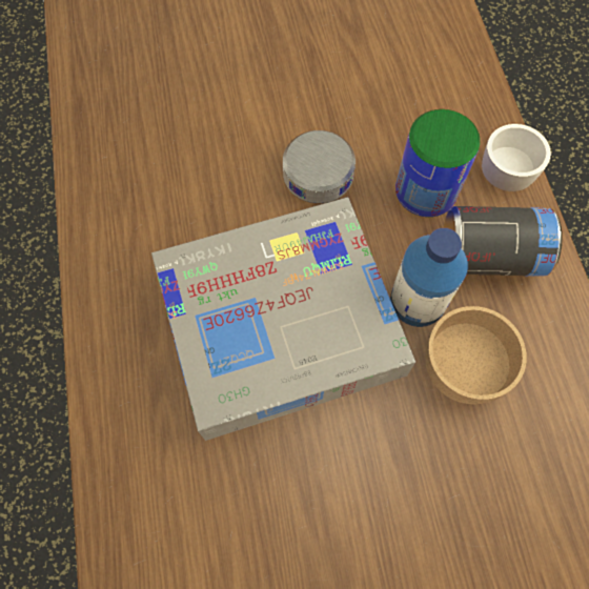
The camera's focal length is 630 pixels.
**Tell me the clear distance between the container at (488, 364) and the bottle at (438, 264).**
0.6 cm

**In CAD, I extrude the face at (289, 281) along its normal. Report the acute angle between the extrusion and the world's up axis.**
0 deg

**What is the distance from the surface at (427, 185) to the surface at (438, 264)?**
13.3 cm

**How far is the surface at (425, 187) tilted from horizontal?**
90 deg

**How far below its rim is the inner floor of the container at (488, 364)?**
3.4 cm

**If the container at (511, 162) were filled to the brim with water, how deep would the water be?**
3.5 cm

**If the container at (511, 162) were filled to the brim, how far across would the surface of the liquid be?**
6.3 cm

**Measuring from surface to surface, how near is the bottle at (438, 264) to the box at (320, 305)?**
1.3 cm

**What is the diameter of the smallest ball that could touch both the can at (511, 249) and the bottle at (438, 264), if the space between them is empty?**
0.8 cm

